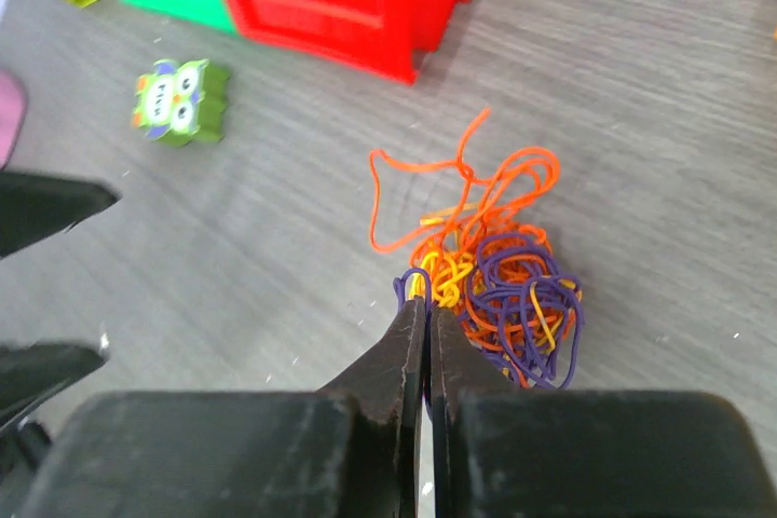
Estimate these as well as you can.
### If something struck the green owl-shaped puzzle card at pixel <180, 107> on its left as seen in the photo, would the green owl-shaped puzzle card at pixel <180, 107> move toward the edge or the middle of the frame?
The middle

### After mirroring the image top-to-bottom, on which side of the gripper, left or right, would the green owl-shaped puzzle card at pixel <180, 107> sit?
Left

